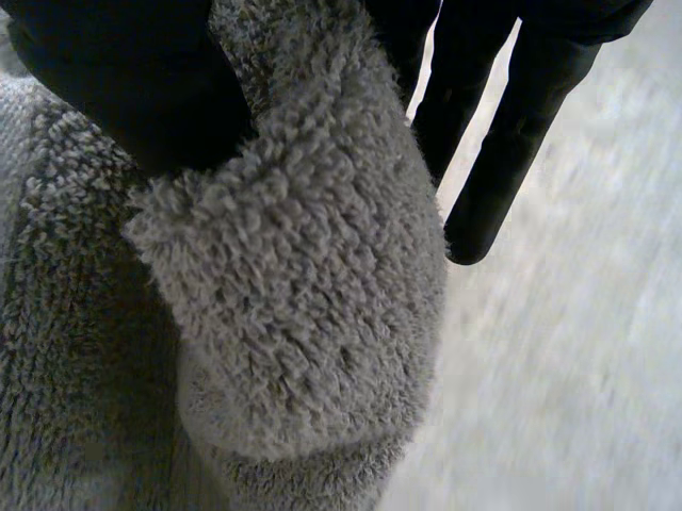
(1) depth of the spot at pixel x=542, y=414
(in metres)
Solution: roughly 0.499 m
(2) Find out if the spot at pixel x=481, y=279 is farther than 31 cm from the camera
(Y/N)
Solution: Y
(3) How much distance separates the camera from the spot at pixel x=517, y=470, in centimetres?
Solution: roughly 47.1 cm
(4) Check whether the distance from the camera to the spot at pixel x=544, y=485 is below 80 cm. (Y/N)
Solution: Y
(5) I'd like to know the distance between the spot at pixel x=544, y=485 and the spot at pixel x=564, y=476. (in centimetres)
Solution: roughly 2.9 cm
